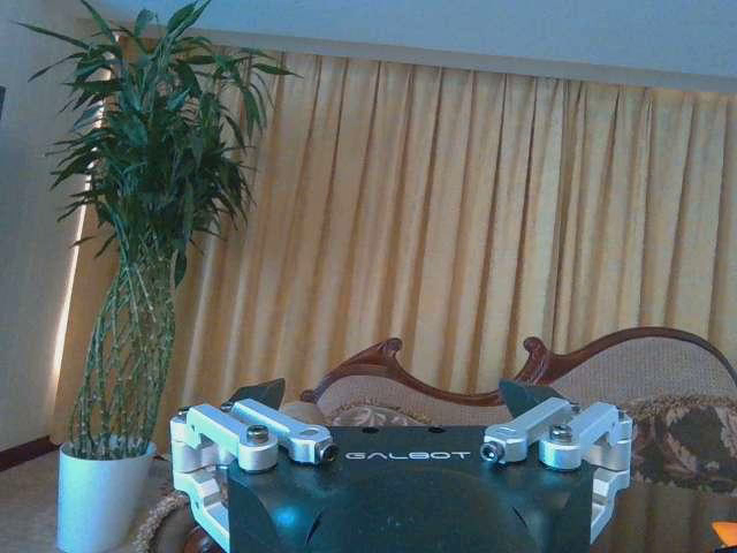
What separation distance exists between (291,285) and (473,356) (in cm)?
101.8

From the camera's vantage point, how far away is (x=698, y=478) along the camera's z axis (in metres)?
1.41

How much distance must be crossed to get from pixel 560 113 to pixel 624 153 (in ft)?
1.34

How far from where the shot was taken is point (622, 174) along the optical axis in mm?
2376

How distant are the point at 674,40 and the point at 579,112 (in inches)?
21.91

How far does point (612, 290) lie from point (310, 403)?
1.65 m

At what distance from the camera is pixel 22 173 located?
2073mm

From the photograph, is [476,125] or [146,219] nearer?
[146,219]

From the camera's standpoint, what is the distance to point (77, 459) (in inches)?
63.10

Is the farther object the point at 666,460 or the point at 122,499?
the point at 122,499

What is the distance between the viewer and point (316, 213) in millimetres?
2425

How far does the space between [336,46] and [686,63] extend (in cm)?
166.6

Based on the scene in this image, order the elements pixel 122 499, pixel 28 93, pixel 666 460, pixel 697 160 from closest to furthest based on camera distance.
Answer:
pixel 666 460, pixel 122 499, pixel 28 93, pixel 697 160

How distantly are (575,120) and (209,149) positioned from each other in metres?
1.86

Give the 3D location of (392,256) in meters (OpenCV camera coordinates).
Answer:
(0.115, -0.136, 2.381)

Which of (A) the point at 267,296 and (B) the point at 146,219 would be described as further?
(A) the point at 267,296

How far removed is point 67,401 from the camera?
2.41 meters

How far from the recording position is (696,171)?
7.699 feet

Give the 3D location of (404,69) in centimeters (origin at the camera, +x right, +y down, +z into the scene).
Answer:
(18.8, -115.4, 245.1)

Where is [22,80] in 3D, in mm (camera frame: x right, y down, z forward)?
(-1548, -901, 2004)

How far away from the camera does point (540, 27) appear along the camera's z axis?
6.233 ft

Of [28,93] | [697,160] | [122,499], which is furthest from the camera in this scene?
[697,160]

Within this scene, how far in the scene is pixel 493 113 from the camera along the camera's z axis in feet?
7.90
